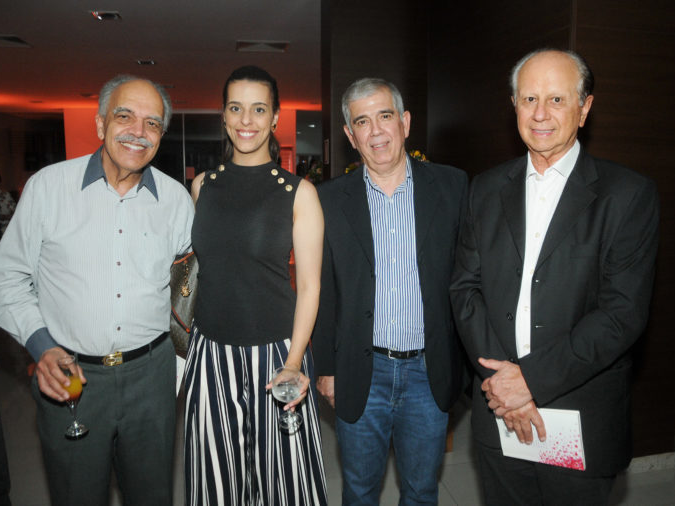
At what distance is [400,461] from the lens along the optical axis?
2.02 metres

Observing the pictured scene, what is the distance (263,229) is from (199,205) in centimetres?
29

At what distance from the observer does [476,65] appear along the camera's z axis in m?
3.59

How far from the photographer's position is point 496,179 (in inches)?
68.4

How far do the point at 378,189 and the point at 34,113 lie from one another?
17644mm

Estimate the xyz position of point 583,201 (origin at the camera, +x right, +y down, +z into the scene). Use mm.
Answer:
(753, -158, 1507)

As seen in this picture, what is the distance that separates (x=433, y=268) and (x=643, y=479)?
88.0 inches

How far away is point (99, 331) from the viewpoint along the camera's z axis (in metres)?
1.70

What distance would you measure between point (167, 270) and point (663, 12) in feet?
9.15

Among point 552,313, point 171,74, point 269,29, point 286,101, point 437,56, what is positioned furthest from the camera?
point 286,101

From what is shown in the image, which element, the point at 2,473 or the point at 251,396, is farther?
the point at 2,473

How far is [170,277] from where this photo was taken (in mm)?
1960

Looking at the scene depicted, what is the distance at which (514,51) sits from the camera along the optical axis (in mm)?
3078

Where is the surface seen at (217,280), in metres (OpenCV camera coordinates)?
(-0.43, 0.10, 1.76)

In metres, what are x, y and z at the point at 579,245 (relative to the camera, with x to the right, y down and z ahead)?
(0.73, -0.02, 1.49)

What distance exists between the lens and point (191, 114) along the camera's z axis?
15494 millimetres

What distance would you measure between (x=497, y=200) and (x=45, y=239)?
5.17 feet

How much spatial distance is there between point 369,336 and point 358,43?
11.0ft

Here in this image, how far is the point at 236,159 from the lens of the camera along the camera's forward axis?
6.09 feet

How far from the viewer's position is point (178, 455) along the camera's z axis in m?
3.27

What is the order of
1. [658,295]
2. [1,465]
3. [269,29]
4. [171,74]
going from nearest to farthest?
[1,465] → [658,295] → [269,29] → [171,74]

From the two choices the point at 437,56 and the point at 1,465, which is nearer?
the point at 1,465

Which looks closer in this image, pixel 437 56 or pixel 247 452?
pixel 247 452
